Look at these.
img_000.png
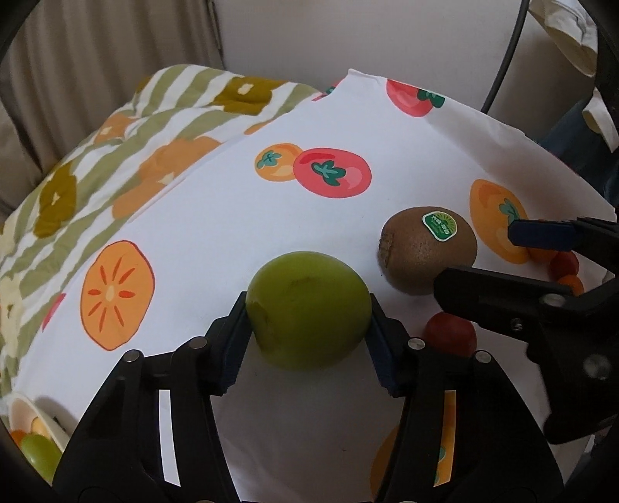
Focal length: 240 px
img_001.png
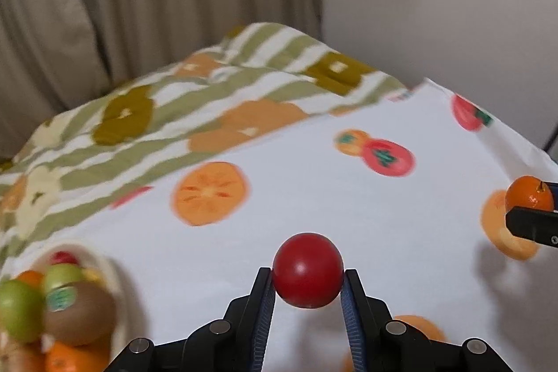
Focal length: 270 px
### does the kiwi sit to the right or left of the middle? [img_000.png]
right

